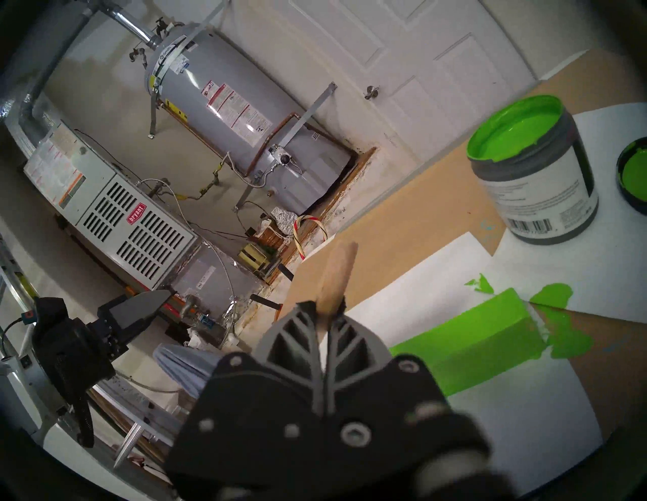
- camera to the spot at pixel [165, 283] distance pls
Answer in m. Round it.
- ~1.28 metres.
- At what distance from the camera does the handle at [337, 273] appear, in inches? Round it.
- ~5 inches.
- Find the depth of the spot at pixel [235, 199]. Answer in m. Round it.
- ~2.01 metres.
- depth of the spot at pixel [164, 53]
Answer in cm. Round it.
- ~125 centimetres.
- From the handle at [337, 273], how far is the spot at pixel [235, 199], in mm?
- ~2063 millimetres.
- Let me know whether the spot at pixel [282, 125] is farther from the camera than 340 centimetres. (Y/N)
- N.
